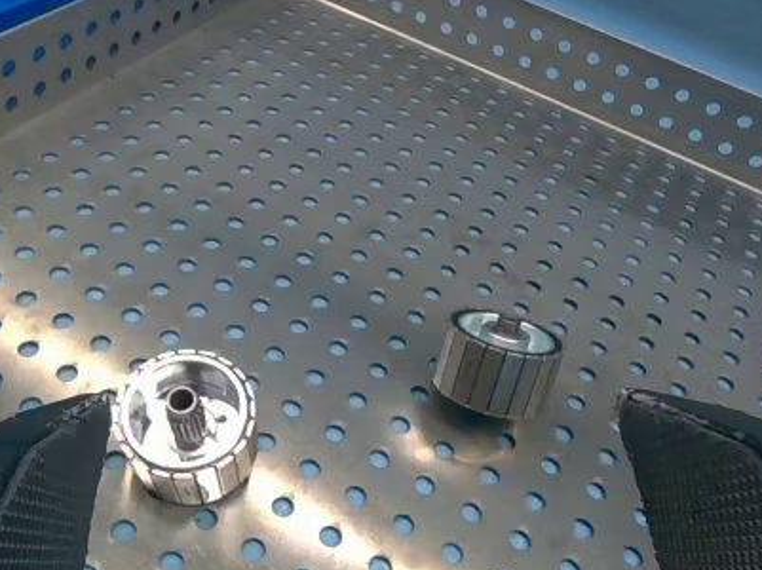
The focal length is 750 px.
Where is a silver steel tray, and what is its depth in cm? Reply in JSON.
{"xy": [299, 143], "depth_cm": 34.0}
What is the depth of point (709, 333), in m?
0.306
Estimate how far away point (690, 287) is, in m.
0.324
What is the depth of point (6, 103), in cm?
29.8
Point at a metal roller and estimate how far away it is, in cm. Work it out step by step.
Location: (498, 365)
Edges: (443, 349), (552, 381)
Span in pixels = √((552 − 443)² + (381 − 349)²) = 114 px
Physical span ≈ 3.4 cm
Depth = focal length × physical span / span in pixels = 750 × 3.4 / 114 = 22.4 cm
